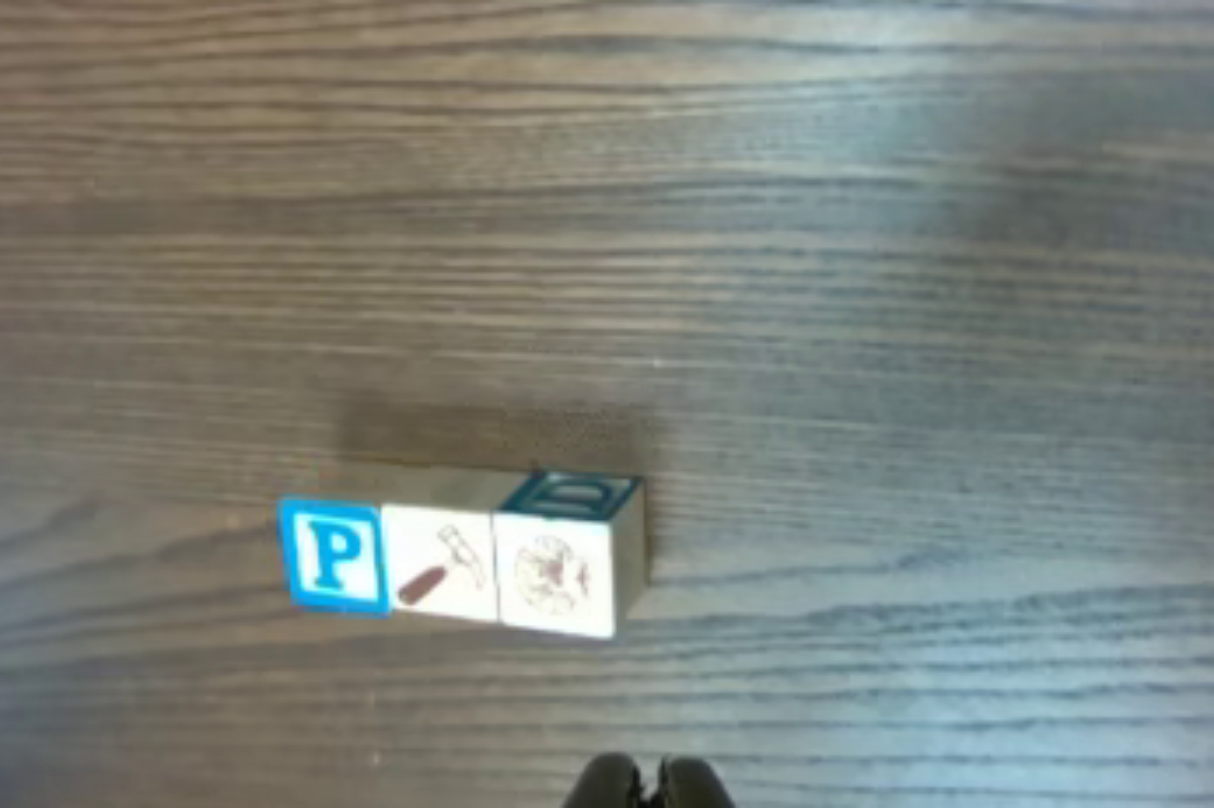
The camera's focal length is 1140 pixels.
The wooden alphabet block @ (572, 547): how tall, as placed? 1.2in
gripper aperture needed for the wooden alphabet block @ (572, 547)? 1.4in
